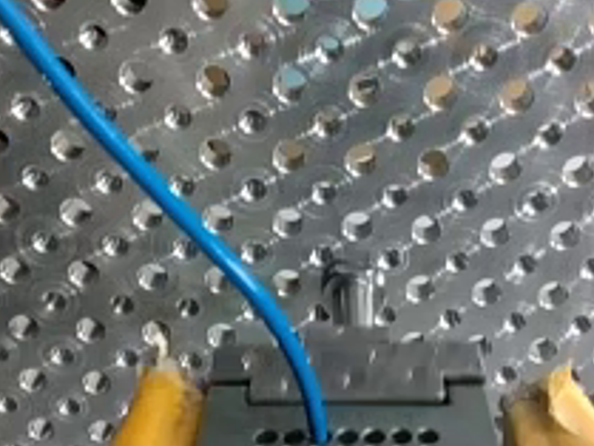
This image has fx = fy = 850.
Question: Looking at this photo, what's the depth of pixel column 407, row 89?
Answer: 228 mm

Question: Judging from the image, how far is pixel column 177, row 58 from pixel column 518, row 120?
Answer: 92 mm

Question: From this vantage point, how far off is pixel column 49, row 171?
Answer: 245 mm

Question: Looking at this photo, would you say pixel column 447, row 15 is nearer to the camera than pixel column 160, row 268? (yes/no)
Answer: yes

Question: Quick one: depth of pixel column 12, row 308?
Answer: 266 mm

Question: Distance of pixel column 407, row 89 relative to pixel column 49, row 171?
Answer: 102 mm

